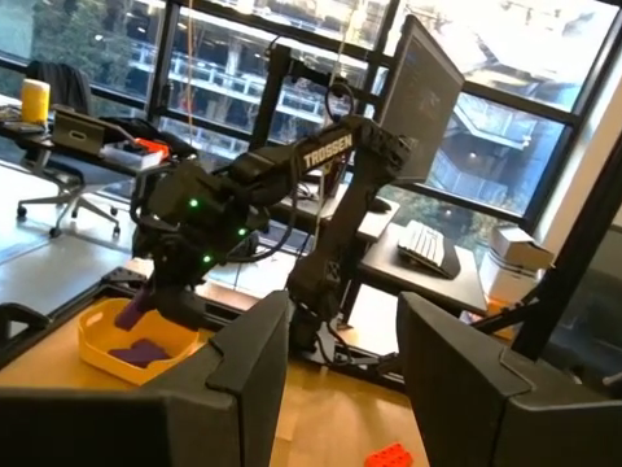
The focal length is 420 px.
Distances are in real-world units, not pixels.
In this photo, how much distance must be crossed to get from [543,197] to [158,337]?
3.506 metres

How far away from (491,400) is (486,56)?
3.692 meters

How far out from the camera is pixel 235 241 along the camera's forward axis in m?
0.528

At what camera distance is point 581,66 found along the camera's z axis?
3.158 m

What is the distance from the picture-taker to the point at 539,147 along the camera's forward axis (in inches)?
134.00

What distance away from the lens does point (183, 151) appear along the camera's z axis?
2496mm

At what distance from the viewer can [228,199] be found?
20.44 inches

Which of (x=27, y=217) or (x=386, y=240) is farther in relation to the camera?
(x=27, y=217)

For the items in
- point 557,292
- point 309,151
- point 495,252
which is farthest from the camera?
point 495,252

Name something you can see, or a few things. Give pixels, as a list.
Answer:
- tall windows (227, 74)

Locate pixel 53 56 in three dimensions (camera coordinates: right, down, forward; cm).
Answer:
(-215.9, -148.3, 346.2)

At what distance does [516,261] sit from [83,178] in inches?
129.15

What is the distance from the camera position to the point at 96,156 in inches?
76.92

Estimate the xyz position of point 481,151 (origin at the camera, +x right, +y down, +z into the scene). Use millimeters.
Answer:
(1404, -679, 3470)

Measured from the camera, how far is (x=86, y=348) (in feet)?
1.860

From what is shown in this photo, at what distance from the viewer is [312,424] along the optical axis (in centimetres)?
60.7

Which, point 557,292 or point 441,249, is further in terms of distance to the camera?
point 441,249

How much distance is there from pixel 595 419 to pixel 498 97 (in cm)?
372.9
